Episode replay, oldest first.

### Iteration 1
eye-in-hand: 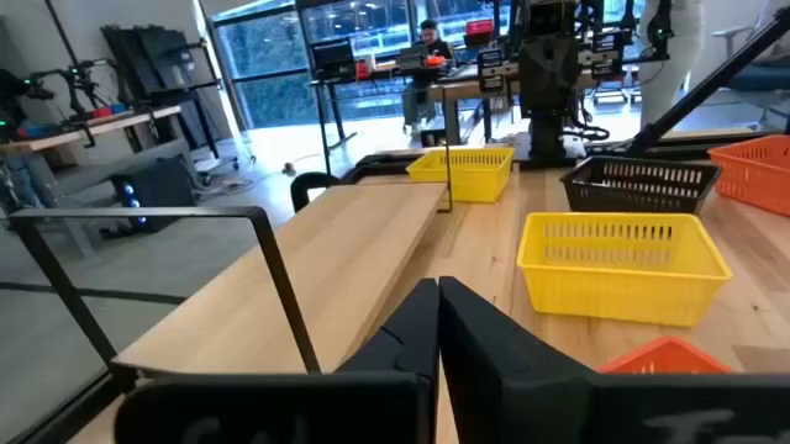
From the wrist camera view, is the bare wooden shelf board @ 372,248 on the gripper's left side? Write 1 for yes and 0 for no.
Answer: 1

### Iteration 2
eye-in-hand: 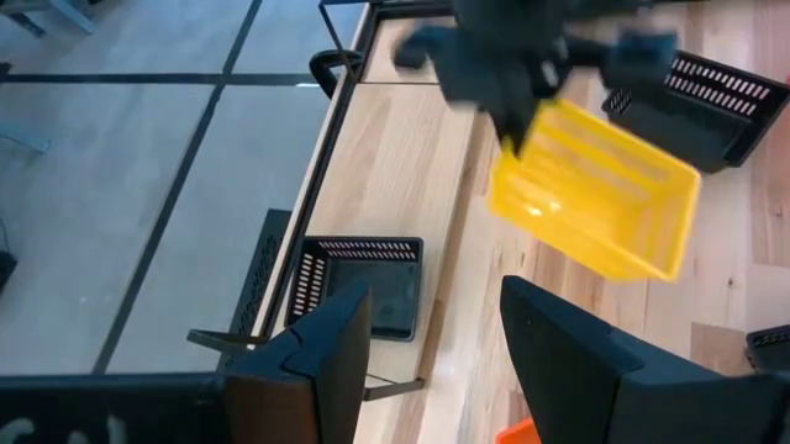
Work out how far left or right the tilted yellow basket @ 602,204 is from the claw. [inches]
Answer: right: 7.1 inches
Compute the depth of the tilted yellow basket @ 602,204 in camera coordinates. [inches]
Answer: 14.7 inches
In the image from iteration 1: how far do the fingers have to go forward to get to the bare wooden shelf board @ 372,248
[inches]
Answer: 12.4 inches
